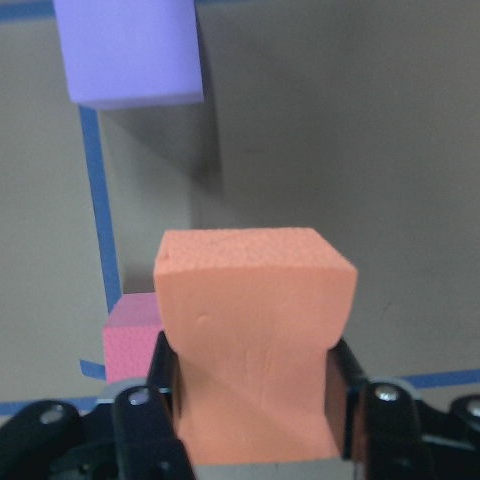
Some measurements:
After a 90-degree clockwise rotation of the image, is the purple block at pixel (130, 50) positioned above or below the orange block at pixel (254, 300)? above
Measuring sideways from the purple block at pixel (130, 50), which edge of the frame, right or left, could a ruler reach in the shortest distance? left
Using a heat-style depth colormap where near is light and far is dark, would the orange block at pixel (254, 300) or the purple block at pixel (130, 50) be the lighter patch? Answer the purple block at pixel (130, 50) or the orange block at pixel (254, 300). the orange block
